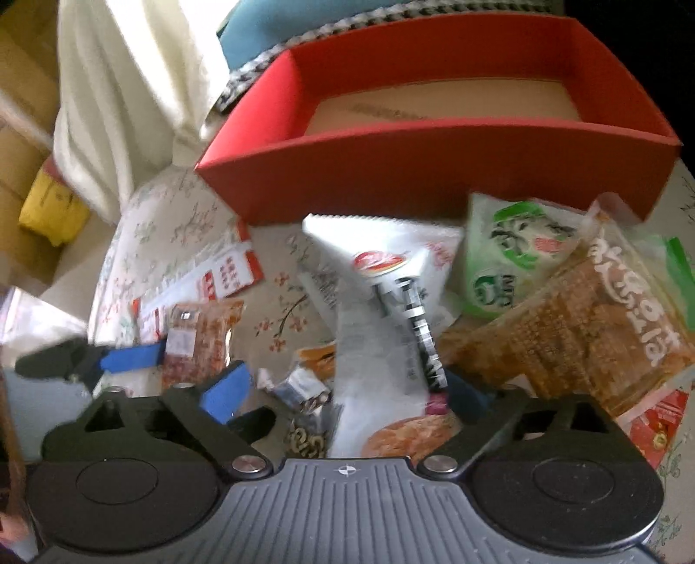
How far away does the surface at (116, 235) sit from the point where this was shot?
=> about 34.6 cm
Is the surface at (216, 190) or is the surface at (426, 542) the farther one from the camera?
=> the surface at (216, 190)
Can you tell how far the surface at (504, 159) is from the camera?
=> about 13.6 cm
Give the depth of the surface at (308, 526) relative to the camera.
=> about 4.1 cm
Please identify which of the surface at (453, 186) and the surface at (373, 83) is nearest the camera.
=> the surface at (453, 186)
